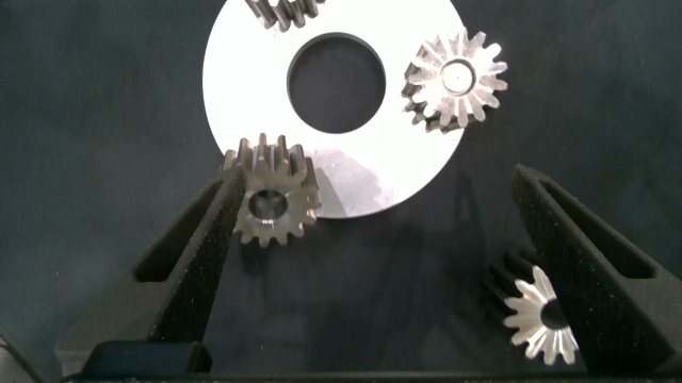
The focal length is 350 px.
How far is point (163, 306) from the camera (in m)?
0.070
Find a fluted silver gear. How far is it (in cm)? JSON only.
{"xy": [456, 79], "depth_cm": 14.7}
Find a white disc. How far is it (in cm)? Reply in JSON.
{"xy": [245, 117], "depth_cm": 18.0}
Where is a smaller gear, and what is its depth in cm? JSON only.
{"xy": [275, 202], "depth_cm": 14.6}
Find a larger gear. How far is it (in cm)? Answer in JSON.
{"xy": [538, 313], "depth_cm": 16.2}
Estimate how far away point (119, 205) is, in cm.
19.3
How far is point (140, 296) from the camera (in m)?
0.073
